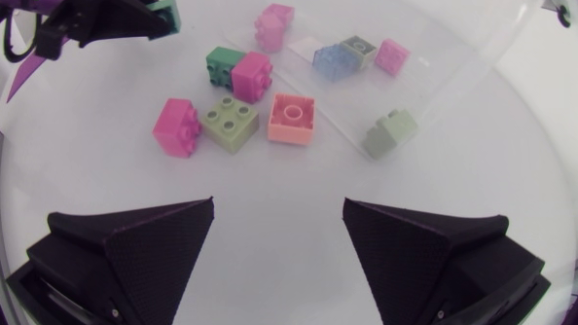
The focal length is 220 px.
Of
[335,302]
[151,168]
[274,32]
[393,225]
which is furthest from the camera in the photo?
[274,32]

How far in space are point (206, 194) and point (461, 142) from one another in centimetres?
25.5

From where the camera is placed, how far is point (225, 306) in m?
0.111

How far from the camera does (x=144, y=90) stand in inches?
7.15

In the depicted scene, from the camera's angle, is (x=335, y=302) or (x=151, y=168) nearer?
(x=335, y=302)

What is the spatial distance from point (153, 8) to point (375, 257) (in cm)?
22.6

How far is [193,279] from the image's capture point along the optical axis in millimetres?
116

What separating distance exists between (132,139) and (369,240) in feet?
0.620

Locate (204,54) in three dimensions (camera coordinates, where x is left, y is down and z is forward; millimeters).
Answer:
(93, -120, 212)

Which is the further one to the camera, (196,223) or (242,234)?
(242,234)

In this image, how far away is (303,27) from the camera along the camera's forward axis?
0.826ft

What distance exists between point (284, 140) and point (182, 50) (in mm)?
175

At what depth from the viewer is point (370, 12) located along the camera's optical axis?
0.312 metres

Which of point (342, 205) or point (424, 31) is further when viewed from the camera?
point (424, 31)

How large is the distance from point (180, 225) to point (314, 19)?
0.308 m

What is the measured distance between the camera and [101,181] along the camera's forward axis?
0.443 ft

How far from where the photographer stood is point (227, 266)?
0.407ft

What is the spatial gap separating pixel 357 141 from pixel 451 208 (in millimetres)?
108

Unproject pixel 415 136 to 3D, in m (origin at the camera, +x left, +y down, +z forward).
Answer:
(-0.120, -0.023, 0.185)

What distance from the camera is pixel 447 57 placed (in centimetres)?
27.7

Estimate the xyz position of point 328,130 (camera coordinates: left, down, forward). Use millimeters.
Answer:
(-32, -25, 177)

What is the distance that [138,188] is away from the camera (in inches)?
5.46

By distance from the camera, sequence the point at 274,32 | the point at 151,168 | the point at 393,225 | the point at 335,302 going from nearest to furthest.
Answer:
the point at 393,225
the point at 335,302
the point at 151,168
the point at 274,32
